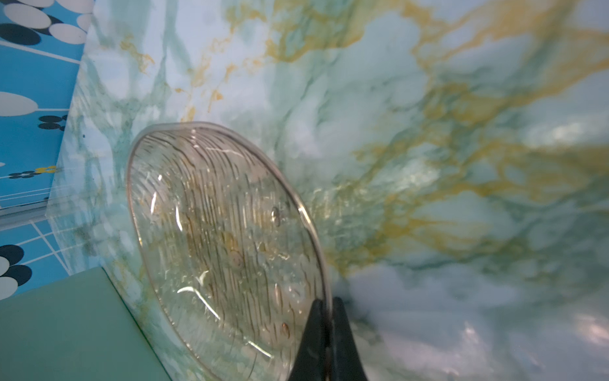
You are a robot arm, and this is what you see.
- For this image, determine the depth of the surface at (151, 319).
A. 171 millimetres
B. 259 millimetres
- B
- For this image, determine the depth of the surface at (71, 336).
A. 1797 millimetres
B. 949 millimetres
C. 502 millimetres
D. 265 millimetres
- D
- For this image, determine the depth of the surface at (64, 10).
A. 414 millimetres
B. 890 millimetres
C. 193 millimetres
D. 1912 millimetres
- C
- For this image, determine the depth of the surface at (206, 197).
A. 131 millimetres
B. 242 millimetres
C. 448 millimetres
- A
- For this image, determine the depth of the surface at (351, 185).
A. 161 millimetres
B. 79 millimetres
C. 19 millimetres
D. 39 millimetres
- B
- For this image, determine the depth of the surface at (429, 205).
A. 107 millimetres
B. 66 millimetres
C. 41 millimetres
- B
